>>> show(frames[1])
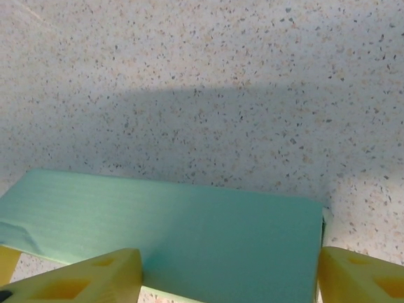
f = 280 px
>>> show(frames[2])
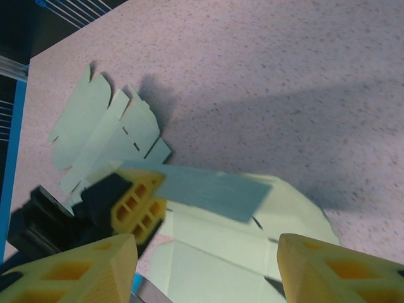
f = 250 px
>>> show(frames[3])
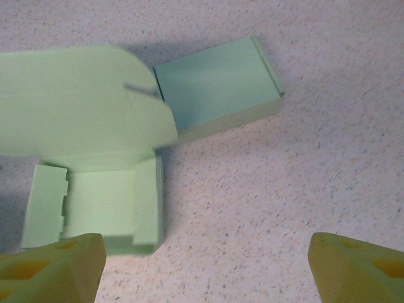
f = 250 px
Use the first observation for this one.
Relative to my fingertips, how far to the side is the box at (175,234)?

0.020 m to the left

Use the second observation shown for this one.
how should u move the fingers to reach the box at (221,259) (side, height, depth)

0.020 m to the right, 0.174 m down and 0.143 m forward

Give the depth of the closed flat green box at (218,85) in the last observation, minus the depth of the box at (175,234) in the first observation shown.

0.215 m

